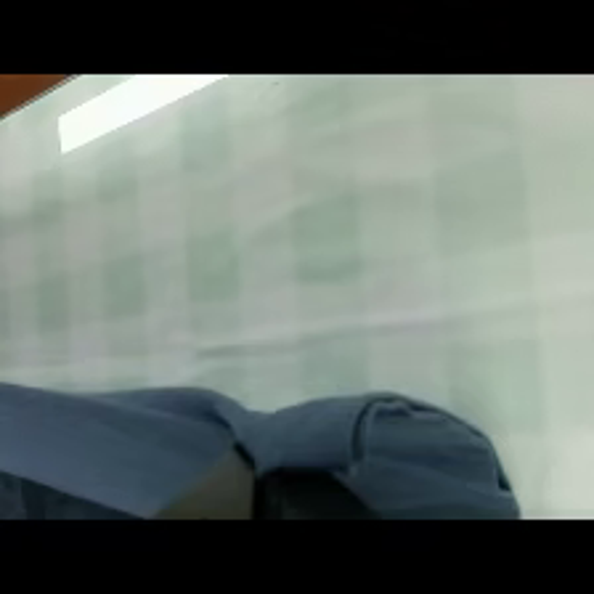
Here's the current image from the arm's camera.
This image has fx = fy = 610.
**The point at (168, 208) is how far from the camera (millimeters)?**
382 millimeters from the camera.

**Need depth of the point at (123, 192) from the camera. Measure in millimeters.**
Depth: 408 millimeters.

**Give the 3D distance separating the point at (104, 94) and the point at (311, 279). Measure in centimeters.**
Best guess: 21.6 centimeters.

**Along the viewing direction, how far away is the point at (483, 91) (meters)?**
0.271 meters, roughly.

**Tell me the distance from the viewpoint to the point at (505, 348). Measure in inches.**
Somewhere near 10.3 inches.

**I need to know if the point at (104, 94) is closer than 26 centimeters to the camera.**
No

